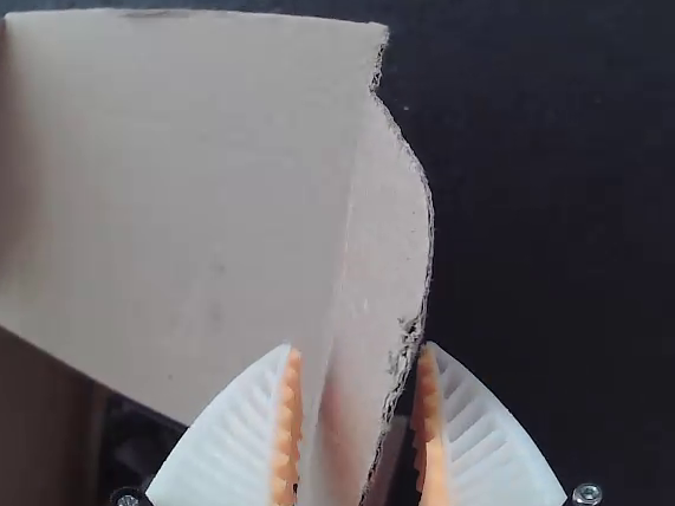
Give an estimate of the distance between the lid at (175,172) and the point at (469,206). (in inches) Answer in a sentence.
Going straight from the lid at (175,172) to the point at (469,206) covers 4.9 inches.
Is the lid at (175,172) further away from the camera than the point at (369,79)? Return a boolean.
True
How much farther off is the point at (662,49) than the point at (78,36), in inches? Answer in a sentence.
The additional distance from the camera to the point at (662,49), beyond the point at (78,36), is 1.4 inches.
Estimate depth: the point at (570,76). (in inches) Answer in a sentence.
Relative to the camera, the point at (570,76) sits at a depth of 9.6 inches.
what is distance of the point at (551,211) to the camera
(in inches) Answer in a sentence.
The z-distance from the camera to the point at (551,211) is 9.6 inches.
